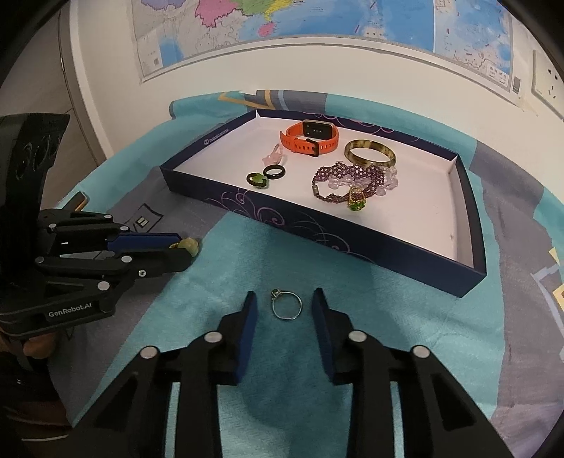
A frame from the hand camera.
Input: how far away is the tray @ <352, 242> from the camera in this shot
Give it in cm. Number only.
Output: 13.4
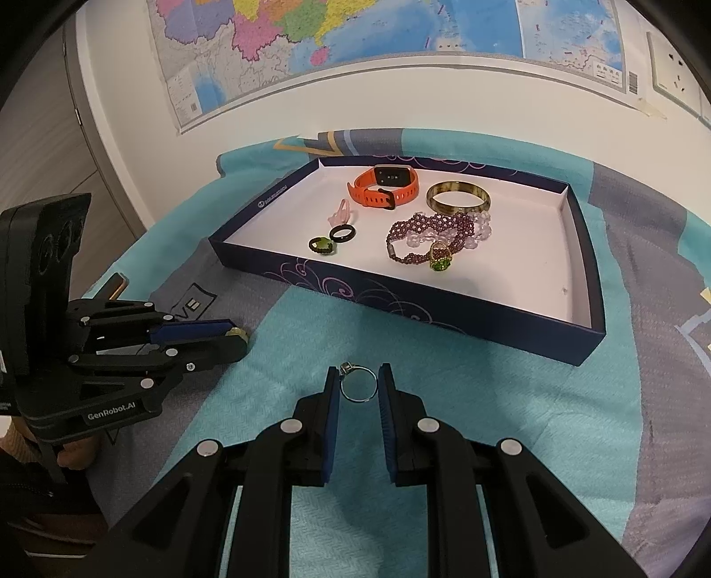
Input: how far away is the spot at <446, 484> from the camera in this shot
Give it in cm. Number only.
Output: 5.5
